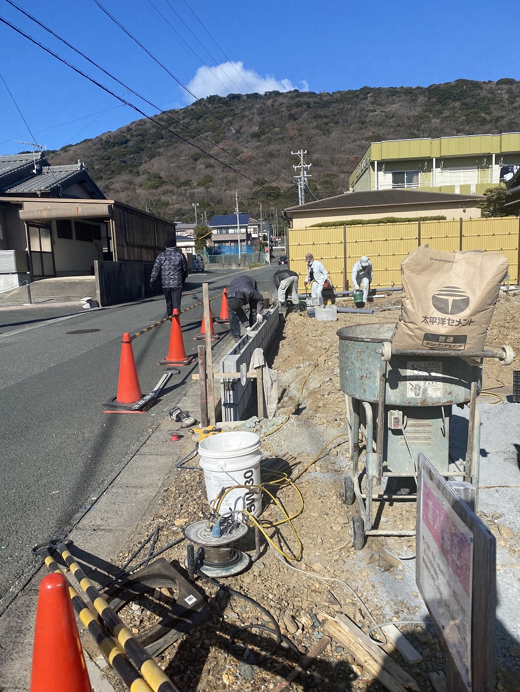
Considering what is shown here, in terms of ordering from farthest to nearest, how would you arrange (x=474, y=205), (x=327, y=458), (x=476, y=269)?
1. (x=474, y=205)
2. (x=327, y=458)
3. (x=476, y=269)

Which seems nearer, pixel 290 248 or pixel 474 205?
pixel 290 248

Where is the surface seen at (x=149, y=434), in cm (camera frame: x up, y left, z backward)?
(-102, 127, -593)

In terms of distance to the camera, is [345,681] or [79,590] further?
[79,590]

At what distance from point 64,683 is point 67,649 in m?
0.12

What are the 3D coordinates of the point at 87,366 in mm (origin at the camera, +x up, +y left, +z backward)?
(-368, 3042, -9133)

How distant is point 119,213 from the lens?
2208 cm

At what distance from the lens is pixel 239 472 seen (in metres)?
3.77

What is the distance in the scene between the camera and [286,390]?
7887 millimetres

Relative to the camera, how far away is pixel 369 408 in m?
3.48

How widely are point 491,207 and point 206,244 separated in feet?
183

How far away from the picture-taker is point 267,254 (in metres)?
68.2

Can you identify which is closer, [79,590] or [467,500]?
[467,500]

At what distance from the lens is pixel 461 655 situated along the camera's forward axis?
69.8 inches

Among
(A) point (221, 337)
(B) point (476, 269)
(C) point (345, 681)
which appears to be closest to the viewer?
(C) point (345, 681)

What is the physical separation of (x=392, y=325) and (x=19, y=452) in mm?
3911

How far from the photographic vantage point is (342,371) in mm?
3840

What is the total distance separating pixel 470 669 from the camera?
1.68m

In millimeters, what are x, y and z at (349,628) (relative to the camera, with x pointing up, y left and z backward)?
(-1456, -458, -2666)

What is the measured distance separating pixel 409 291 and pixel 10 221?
26003 millimetres

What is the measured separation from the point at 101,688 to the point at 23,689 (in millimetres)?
357

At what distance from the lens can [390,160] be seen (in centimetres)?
3572

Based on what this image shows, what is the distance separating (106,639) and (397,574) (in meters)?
1.84
